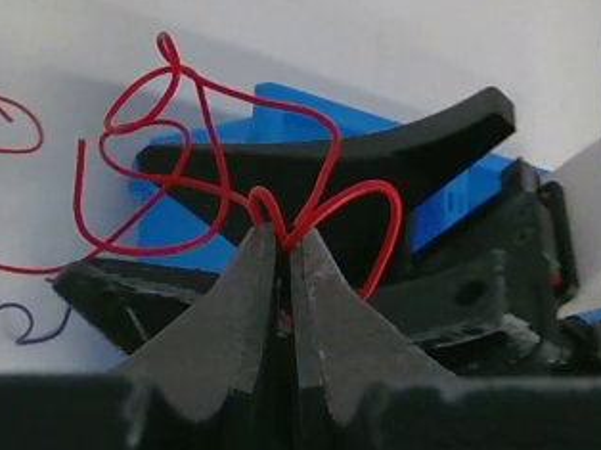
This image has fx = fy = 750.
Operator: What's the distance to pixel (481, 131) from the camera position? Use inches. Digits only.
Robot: 9.1
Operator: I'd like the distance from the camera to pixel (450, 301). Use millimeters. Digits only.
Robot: 172
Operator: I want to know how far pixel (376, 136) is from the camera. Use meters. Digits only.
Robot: 0.250
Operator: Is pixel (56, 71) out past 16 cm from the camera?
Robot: yes
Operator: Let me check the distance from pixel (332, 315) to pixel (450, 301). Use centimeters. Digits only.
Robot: 8.0
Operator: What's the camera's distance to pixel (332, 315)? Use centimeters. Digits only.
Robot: 9.8
